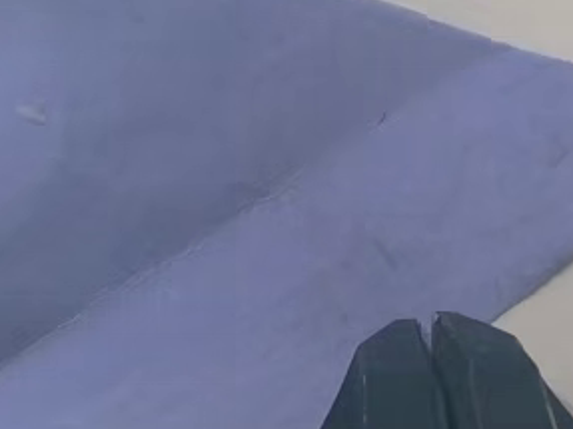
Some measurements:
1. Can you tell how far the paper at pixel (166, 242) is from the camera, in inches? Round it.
5 inches, roughly.
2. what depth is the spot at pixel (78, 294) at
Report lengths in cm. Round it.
Looks like 12 centimetres.
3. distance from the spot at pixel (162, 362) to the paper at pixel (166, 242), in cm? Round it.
Close to 2 centimetres.
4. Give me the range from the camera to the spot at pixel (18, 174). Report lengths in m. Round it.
Depth: 0.13 metres.
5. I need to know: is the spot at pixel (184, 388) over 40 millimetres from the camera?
yes
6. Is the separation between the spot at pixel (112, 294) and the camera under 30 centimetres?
yes
